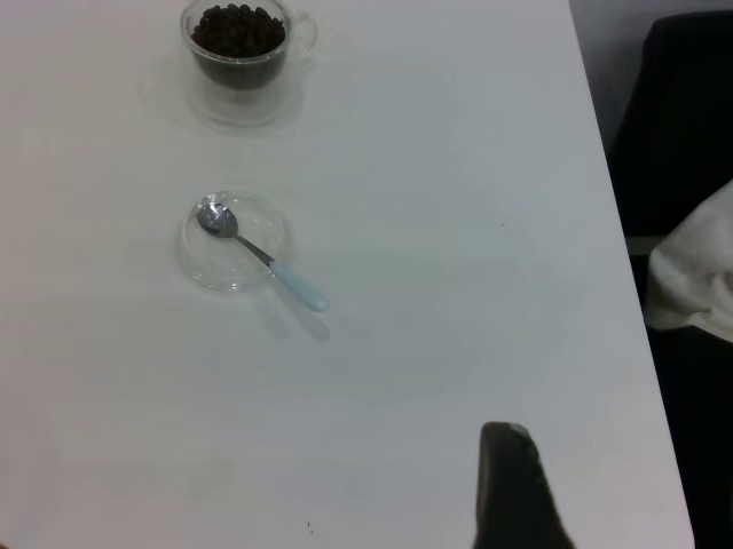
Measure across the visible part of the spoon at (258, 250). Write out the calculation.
Physical size ≈ 12.6 cm
Endpoints: (200, 207), (329, 303)
Apparent size = sqrt((329 - 200)^2 + (303 - 207)^2) = 161 px
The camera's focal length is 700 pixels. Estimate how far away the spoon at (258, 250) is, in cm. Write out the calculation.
Distance = focal length * physical size / apparent size = 700 * 12.6 / 161 = 54.8 cm
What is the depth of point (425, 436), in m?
0.47
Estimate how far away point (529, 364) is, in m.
0.51
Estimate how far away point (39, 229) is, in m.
0.52
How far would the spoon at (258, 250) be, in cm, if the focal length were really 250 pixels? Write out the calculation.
Distance = focal length * physical size / apparent size = 250 * 12.6 / 161 = 19.6 cm
